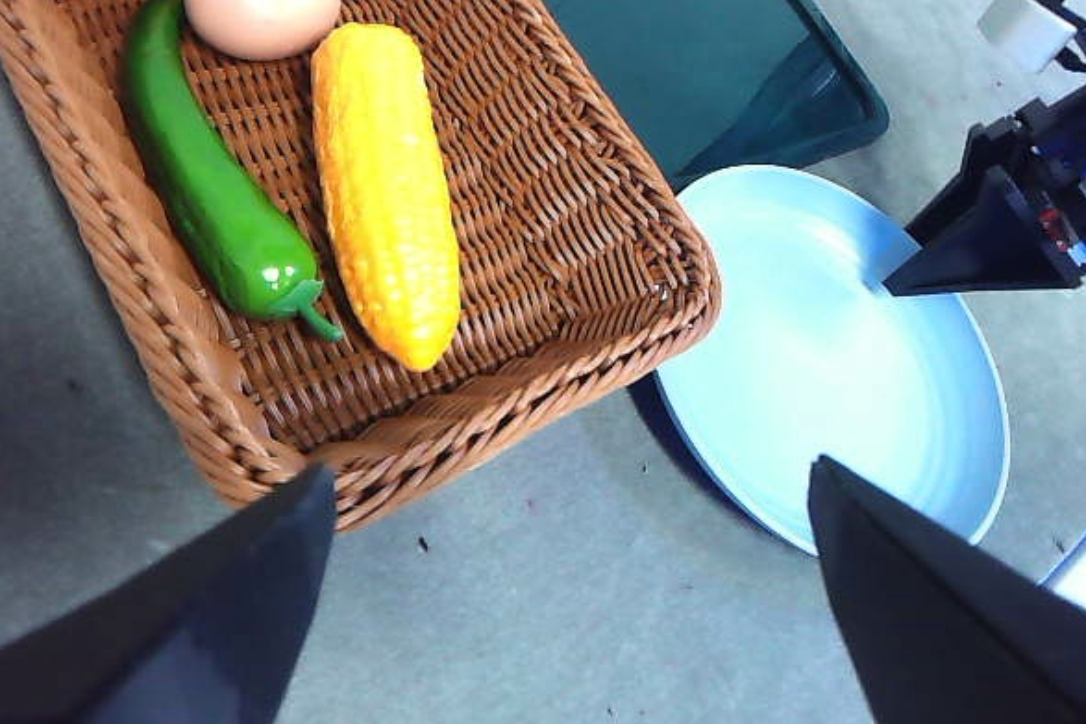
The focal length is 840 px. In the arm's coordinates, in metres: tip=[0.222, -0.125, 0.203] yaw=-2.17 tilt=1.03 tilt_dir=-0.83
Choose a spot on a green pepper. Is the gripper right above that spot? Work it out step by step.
Green pepper: at (209, 186)
Spot straight below the gripper: (368, 702)
Gap right in the picture ~ -0.081 m
Gap up in the picture ~ 0.142 m
Picture right, in the arm's axes = (cos(yaw), sin(yaw)) = (cos(-2.17), sin(-2.17)) = (-0.564, -0.826)
Picture up, in the arm's axes = (-sin(yaw), cos(yaw)) = (0.826, -0.564)
Move = gap right * picture right + gap up * picture up = -0.081 * (-0.564, -0.826) + 0.142 * (0.826, -0.564) = (0.163, -0.013) m
New position = tip + move = (0.222, -0.125) + (0.163, -0.013) = (0.385, -0.138) m
Distance to move = sqrt(0.163**2 + (-0.013)**2) = 0.164 m
Lined up (within 0.02 m)? 0.164 >= 0.02, so no
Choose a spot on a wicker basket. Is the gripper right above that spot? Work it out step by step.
Wicker basket: at (578, 226)
Spot straight below the gripper: (368, 702)
Gap right in the picture ~ 0.054 m
Gap up in the picture ~ 0.174 m
Picture right, in the arm's axes = (cos(yaw), sin(yaw)) = (cos(-2.17), sin(-2.17)) = (-0.564, -0.826)
Picture up, in the arm's axes = (-sin(yaw), cos(yaw)) = (0.826, -0.564)
Move = gap right * picture right + gap up * picture up = 0.054 * (-0.564, -0.826) + 0.174 * (0.826, -0.564) = (0.113, -0.143) m
New position = tip + move = (0.222, -0.125) + (0.113, -0.143) = (0.335, -0.268) m
Distance to move = sqrt(0.113**2 + (-0.143)**2) = 0.182 m
Lined up (within 0.02 m)? 0.182 >= 0.02, so no
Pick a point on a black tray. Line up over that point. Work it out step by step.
Black tray: at (709, 47)
Spot straight below the gripper: (368, 702)
Gap right in the picture ~ 0.146 m
Gap up in the picture ~ 0.353 m
Picture right, in the arm's axes = (cos(yaw), sin(yaw)) = (cos(-2.17), sin(-2.17)) = (-0.564, -0.826)
Picture up, in the arm's axes = (-sin(yaw), cos(yaw)) = (0.826, -0.564)
Move = gap right * picture right + gap up * picture up = 0.146 * (-0.564, -0.826) + 0.353 * (0.826, -0.564) = (0.209, -0.320) m
New position = tip + move = (0.222, -0.125) + (0.209, -0.320) = (0.431, -0.445) m
Distance to move = sqrt(0.209**2 + (-0.320)**2) = 0.382 m
Lined up before moving (within 0.02 m)? 0.382 >= 0.02, so no
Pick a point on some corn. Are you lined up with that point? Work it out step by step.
Corn: at (387, 189)
Spot straight below the gripper: (368, 702)
Gap right in the picture ~ -0.025 m (measured in the arm's xy plane; from this camera angle, the point appears right of the landing spot)
Gap up in the picture ~ 0.150 m
Picture right, in the arm's axes = (cos(yaw), sin(yaw)) = (cos(-2.17), sin(-2.17)) = (-0.564, -0.826)
Picture up, in the arm's axes = (-sin(yaw), cos(yaw)) = (0.826, -0.564)
Move = gap right * picture right + gap up * picture up = -0.025 * (-0.564, -0.826) + 0.150 * (0.826, -0.564) = (0.138, -0.064) m
New position = tip + move = (0.222, -0.125) + (0.138, -0.064) = (0.360, -0.189) m
Distance to move = sqrt(0.138**2 + (-0.064)**2) = 0.152 m
Lined up (within 0.02 m)? 0.152 >= 0.02, so no
